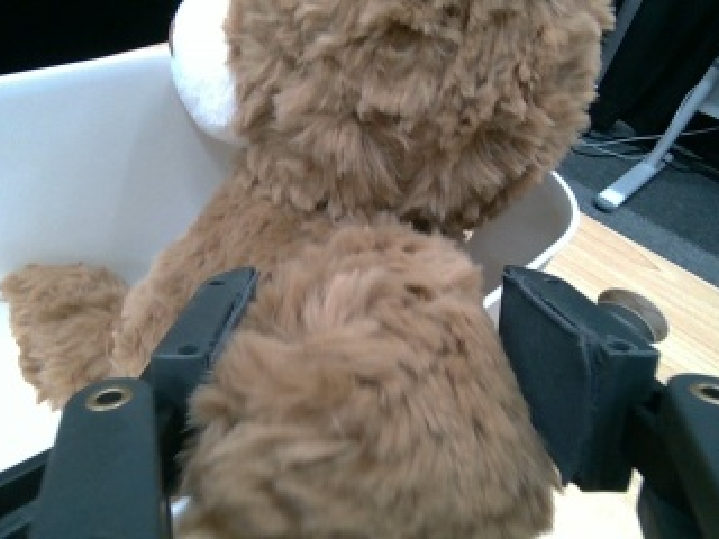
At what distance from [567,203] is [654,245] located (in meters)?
1.532

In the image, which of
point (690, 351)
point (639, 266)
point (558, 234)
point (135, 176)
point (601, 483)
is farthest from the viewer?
point (639, 266)

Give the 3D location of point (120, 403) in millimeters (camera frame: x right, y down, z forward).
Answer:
(-31, 18, 63)

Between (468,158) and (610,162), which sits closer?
(468,158)

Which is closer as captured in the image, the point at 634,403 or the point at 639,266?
the point at 634,403

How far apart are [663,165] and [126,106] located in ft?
6.449

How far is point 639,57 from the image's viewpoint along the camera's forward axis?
5.719 feet

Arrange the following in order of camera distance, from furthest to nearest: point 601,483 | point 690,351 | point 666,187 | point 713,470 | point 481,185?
point 666,187 → point 690,351 → point 481,185 → point 601,483 → point 713,470

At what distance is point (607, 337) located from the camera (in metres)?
0.072

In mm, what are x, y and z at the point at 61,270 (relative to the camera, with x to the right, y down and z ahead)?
(-144, 1, 230)

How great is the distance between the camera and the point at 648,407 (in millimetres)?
70

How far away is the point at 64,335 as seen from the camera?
0.209 metres

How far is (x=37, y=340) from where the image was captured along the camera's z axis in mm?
207

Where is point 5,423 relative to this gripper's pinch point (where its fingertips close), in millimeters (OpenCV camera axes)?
(-185, 72, 127)

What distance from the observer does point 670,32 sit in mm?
1667

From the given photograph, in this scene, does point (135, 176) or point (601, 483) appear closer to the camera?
point (601, 483)

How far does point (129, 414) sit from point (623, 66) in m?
2.116

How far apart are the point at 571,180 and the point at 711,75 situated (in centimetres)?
47.7

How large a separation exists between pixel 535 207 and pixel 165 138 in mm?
176

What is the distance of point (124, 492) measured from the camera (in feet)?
0.162

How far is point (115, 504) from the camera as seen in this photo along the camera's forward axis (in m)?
0.048

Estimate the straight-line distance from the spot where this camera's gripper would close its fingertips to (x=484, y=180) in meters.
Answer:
0.047

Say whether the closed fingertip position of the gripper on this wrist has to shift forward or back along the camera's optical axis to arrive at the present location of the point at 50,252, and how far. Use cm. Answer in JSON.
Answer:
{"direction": "forward", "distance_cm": 11.8}

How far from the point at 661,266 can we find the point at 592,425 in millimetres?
393

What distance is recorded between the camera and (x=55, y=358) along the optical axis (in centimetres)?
20.5

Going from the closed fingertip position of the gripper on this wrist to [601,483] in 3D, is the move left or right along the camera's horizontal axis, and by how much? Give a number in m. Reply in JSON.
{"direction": "right", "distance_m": 0.032}

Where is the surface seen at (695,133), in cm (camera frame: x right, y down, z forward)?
(118.2, -48.0, 176.3)
